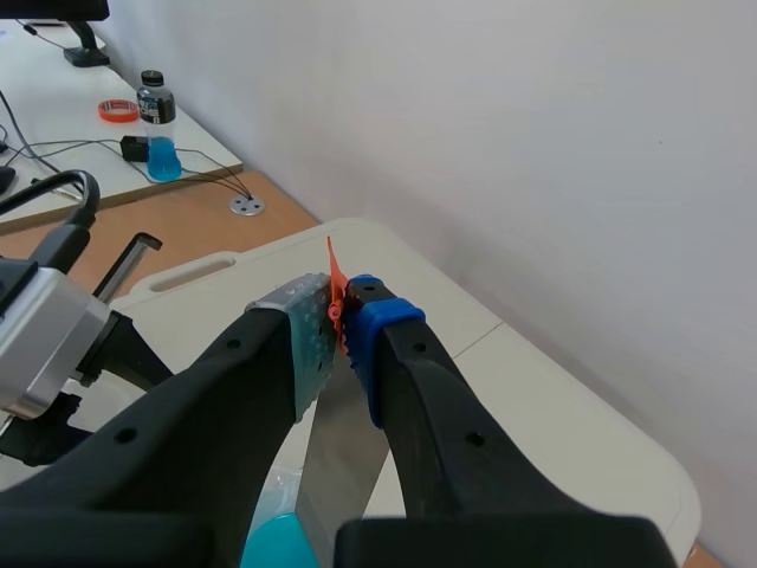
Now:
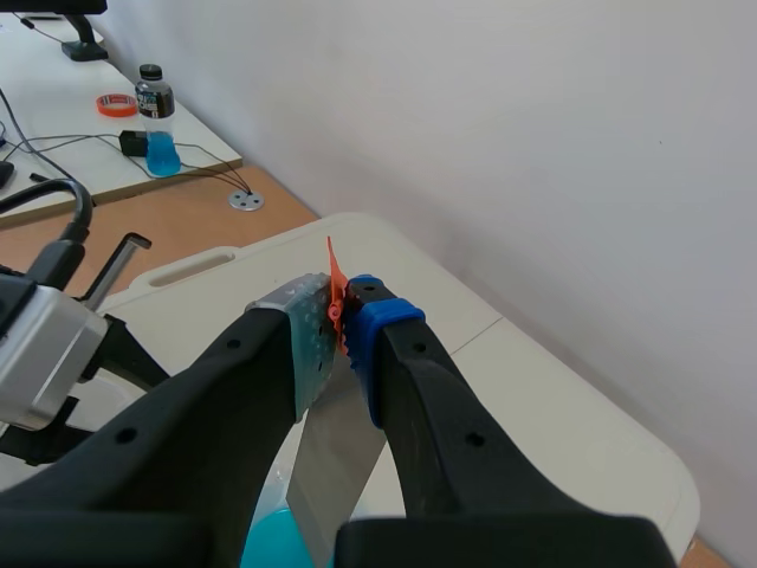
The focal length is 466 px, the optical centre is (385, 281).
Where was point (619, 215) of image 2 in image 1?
[618, 221]
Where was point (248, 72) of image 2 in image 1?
[250, 78]
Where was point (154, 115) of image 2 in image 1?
[155, 121]
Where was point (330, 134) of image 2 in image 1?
[331, 139]
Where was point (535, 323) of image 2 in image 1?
[535, 328]
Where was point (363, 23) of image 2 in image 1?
[364, 29]
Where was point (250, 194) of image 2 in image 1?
[250, 199]
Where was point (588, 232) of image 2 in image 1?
[588, 237]
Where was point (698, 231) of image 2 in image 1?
[697, 236]
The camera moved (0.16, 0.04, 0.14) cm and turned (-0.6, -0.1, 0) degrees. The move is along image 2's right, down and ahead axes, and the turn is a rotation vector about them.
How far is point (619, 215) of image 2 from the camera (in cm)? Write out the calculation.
In image 1: (618, 221)
Lens distortion: small
With the camera's turn undone = (618, 221) rotated by (0.6, 0.1, 0) degrees = (619, 216)
Shift in y = 216 − 215 = 1 px, too small to triangulate
Depth ≈ 56.9 cm
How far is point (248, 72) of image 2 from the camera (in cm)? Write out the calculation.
In image 1: (250, 78)
Lens distortion: small
With the camera's turn undone = (250, 78) rotated by (0.6, 0.1, 0) degrees = (250, 72)
Shift in x = 250 − 248 = 2 px, too small to triangulate
Depth ≈ 98.8 cm
